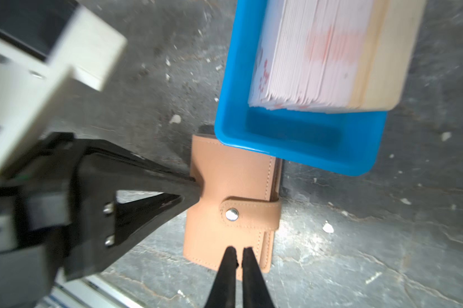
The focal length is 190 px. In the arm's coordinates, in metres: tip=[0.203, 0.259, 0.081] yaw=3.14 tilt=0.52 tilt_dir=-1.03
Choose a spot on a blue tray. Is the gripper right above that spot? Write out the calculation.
Blue tray: at (332, 142)
Spot straight below the gripper: (262, 217)
Gap right in the image: about 0.052 m
Gap up in the image: about 0.054 m
Image right, in the arm's axes = (cos(yaw), sin(yaw)) = (cos(3.14), sin(3.14)) = (-1.000, 0.002)
Image up, in the arm's axes = (-sin(yaw), cos(yaw)) = (-0.002, -1.000)
Move = gap right * image right + gap up * image up = 0.052 * (-1.000, 0.002) + 0.054 * (-0.002, -1.000) = (-0.052, -0.054) m
Goal = tip + move = (0.203, 0.259) + (-0.052, -0.054) = (0.151, 0.205) m
Distance to move = sqrt((-0.052)^2 + (-0.054)^2) = 0.075 m
Lined up (within 0.02 m)? 0.075 >= 0.02, so no
